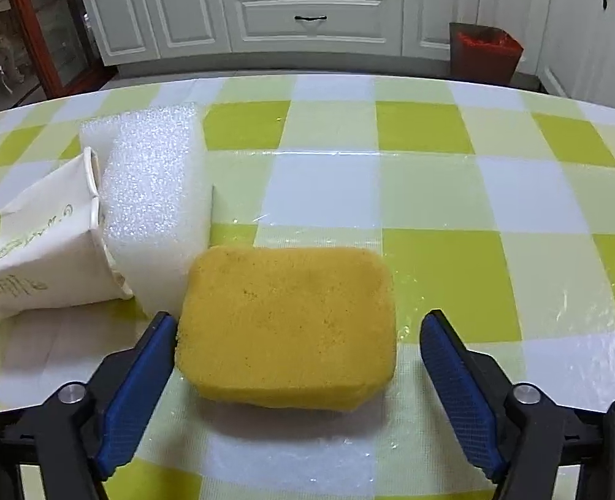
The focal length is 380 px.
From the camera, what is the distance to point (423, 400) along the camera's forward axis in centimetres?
12.2

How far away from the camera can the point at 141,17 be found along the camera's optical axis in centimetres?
139.3

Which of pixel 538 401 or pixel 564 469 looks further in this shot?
pixel 564 469

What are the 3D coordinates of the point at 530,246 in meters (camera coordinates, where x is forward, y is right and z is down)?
(0.157, 0.105, 0.000)

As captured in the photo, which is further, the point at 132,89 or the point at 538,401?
the point at 132,89

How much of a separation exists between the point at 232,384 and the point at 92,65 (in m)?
2.24

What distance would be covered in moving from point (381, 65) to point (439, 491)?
1602 mm

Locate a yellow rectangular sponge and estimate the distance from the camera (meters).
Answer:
(288, 323), 0.112 meters

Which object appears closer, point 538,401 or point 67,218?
point 538,401

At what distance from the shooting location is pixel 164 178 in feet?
0.41

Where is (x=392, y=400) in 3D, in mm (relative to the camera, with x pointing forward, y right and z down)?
(124, 30, 53)

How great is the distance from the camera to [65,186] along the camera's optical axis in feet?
0.42

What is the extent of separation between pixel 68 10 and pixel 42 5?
19.6 cm

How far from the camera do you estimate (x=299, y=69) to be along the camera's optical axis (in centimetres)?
152.3

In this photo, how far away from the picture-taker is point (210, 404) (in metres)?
0.13

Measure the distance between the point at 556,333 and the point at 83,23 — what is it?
7.632 feet

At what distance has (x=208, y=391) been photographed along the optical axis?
0.11m

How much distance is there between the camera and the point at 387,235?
168mm
